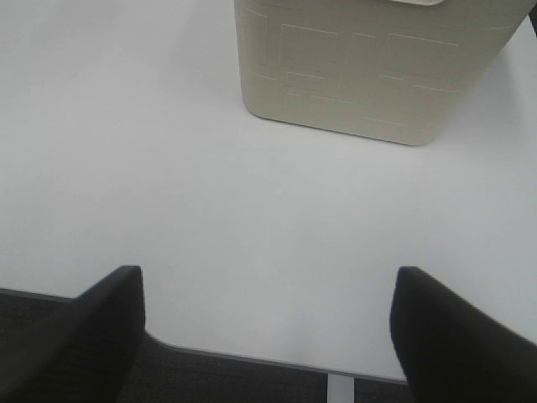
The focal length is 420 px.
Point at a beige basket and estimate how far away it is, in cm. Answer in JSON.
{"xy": [369, 75], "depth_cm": 39.4}
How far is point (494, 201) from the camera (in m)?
0.444
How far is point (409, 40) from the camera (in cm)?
35.3
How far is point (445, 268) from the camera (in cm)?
39.3
